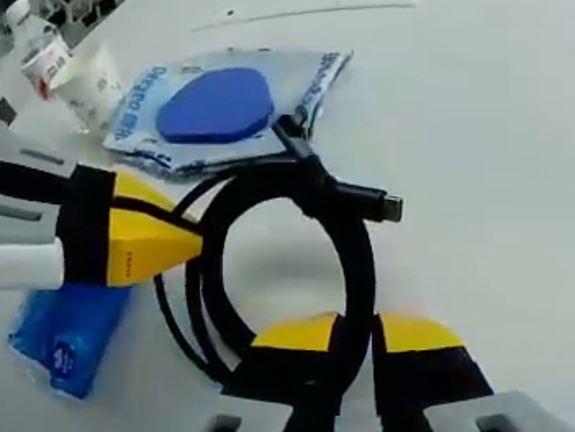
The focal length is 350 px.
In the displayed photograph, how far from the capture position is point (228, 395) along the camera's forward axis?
0.07 m

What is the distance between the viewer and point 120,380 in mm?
182

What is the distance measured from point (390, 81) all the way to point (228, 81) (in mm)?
132

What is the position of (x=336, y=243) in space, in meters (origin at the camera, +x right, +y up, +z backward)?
(0.019, -0.011, -0.137)

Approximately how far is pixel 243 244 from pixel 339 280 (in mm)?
62

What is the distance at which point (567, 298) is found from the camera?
0.405 ft

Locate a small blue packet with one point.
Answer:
(72, 334)

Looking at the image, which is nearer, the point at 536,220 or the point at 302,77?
the point at 536,220

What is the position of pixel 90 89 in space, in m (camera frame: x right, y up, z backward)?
(-0.189, 0.107, -0.271)

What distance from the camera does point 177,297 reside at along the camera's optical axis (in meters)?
0.20

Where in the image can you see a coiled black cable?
(289, 252)

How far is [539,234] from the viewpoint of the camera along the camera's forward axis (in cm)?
14.4

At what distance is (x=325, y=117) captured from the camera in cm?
23.6

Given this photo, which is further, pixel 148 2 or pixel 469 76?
pixel 148 2

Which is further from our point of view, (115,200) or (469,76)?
(469,76)

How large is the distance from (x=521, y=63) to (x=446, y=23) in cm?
8.6

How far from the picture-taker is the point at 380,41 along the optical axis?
0.26 metres

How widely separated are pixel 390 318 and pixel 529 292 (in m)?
0.09

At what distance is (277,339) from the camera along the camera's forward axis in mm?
97
